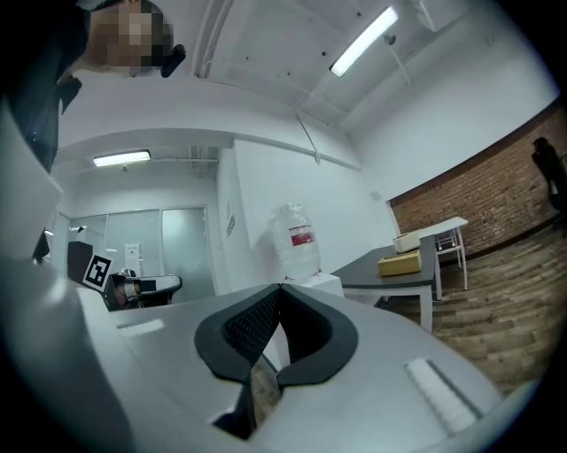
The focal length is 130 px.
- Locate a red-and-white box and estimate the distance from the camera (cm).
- I don't see any red-and-white box in this image.
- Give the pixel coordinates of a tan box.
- (400, 263)
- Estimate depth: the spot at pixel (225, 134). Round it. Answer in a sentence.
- The depth at the spot at pixel (225, 134) is 99 cm.
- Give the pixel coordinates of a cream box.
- (408, 241)
